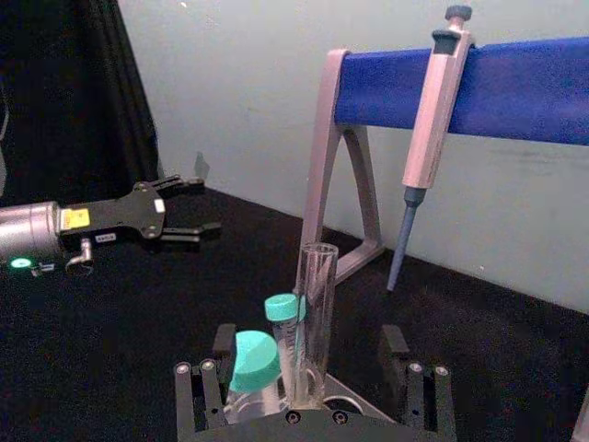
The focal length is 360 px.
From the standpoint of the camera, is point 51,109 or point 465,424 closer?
point 465,424

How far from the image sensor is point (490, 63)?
0.271 m

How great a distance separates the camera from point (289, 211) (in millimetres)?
685

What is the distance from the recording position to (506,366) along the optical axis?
326mm

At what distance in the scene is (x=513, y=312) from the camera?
1.279ft

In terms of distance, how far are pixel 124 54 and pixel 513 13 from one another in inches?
33.04

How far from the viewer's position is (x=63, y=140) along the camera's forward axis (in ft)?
2.870

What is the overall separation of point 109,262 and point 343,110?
418 mm

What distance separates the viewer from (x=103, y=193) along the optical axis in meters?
0.973

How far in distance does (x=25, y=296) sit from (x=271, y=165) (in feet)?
1.405

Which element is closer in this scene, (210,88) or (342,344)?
(342,344)

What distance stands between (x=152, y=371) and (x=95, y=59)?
817mm

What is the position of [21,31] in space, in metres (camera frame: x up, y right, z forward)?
(0.407, -0.580, 0.772)

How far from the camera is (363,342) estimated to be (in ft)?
1.207

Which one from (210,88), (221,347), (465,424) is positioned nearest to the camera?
(221,347)

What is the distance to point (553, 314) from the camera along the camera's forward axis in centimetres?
38.2

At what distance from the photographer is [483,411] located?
11.40 inches

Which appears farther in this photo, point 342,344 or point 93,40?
point 93,40

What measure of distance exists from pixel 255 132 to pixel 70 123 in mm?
518

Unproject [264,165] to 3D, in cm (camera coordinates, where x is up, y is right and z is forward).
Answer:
(10.7, -5.2, 69.1)

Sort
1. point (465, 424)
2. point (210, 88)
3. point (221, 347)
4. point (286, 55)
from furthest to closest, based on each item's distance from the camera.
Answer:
point (210, 88) → point (286, 55) → point (465, 424) → point (221, 347)

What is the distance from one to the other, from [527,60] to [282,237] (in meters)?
0.411

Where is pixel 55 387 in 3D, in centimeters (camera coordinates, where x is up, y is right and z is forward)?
(-15.6, -22.3, 33.8)
